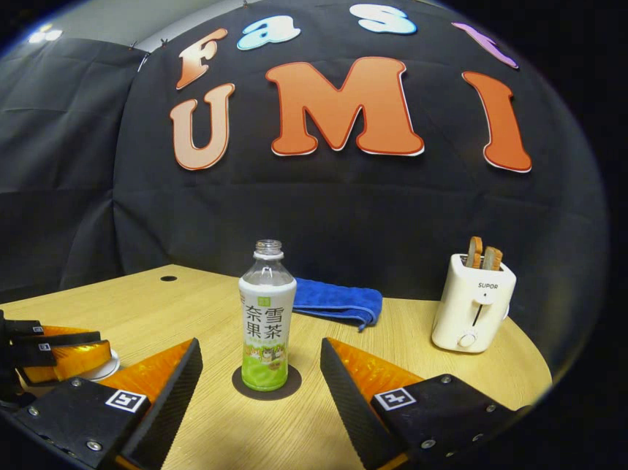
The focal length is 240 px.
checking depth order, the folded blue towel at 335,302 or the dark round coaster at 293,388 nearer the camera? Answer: dark round coaster
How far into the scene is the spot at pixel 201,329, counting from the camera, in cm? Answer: 36
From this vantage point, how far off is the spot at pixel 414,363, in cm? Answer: 30
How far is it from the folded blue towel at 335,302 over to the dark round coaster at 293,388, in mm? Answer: 243
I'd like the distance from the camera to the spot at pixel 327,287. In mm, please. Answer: 526
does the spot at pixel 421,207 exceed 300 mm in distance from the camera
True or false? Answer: true
